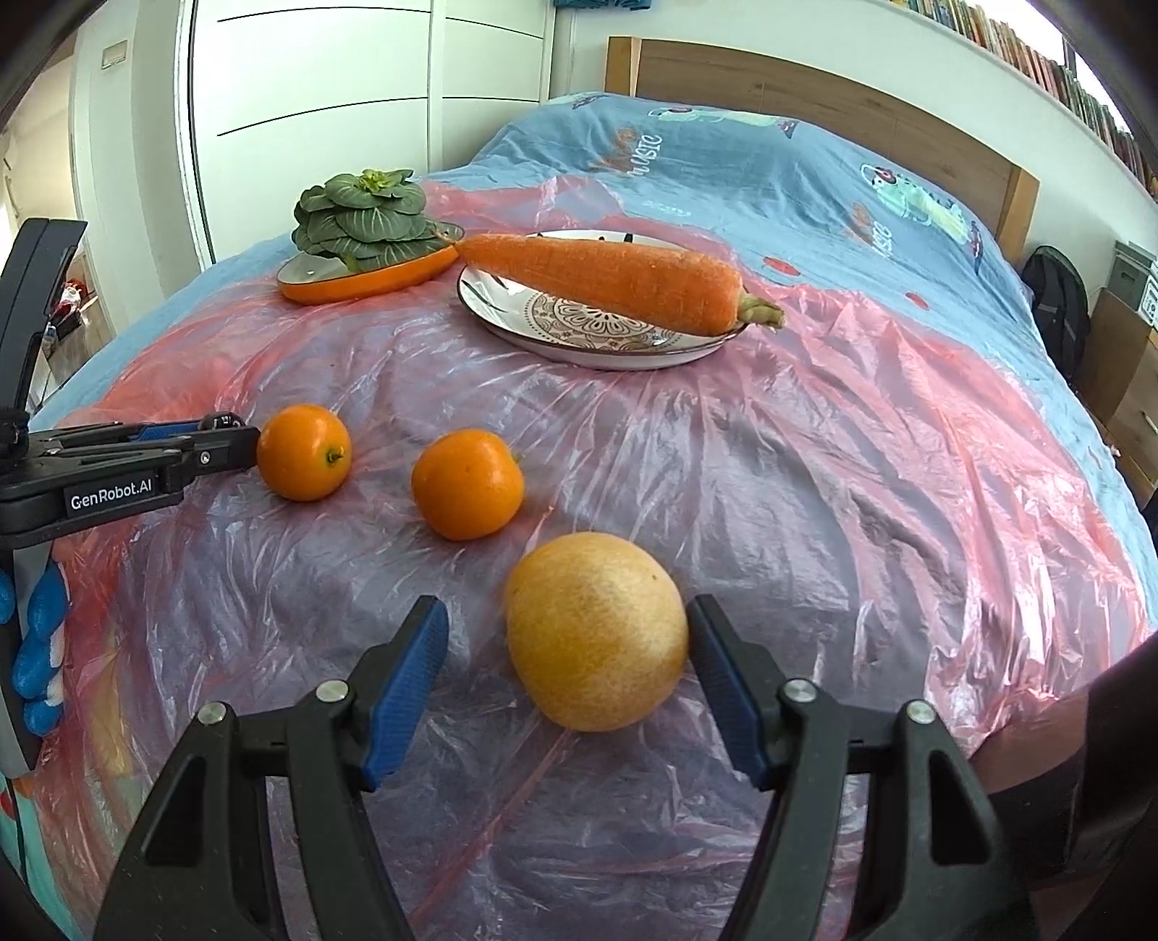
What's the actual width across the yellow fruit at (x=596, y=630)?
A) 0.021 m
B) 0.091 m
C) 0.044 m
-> C
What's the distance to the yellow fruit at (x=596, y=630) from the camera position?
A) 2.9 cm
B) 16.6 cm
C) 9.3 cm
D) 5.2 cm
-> C
